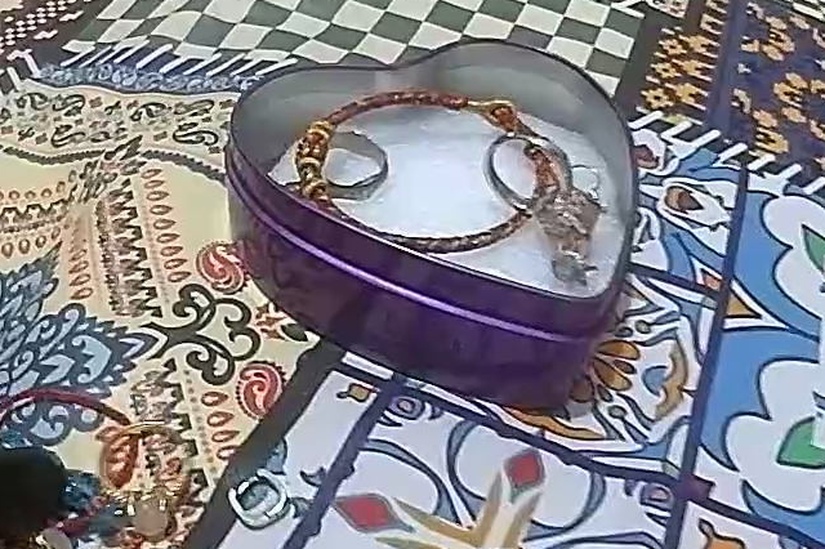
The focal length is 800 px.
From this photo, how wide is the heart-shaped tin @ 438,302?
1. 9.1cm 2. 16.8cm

1.

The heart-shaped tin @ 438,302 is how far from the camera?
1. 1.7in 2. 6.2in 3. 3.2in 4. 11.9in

2.

